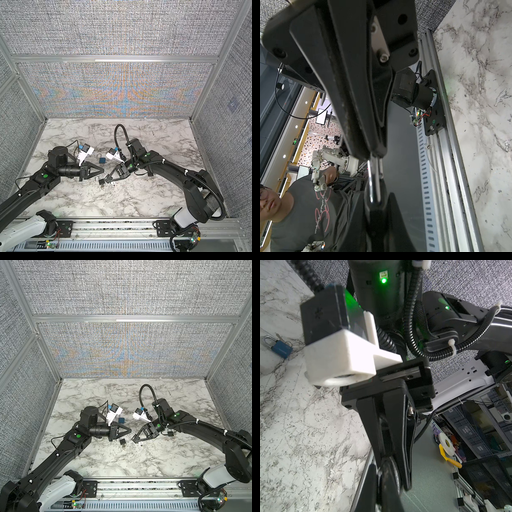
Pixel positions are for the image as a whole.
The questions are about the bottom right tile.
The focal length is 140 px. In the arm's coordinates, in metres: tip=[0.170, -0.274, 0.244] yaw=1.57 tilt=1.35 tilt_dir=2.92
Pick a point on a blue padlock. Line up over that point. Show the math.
Blue padlock: at (281, 348)
Where the gripper would land: (376, 473)
Offset right in the image ≈ -0.117 m
Offset up in the image ≈ 0.292 m
Image right, in the arm's axes = (cos(yaw), sin(yaw)) = (cos(1.57), sin(1.57)) = (0.001, 1.000)
Image up, in the arm's axes = (-sin(yaw), cos(yaw)) = (-1.000, 0.001)
Move = offset right × image right + offset up × image up = -0.117 × (0.001, 1.000) + 0.292 × (-1.000, 0.001) = (-0.292, -0.117) m
Target = tip + move = (0.170, -0.274) + (-0.292, -0.117) = (-0.122, -0.391) m
Distance to move = √((-0.292)² + (-0.117)²) = 0.315 m
Lined up before moving (within 0.02 m)? 0.315 ≥ 0.02, so no
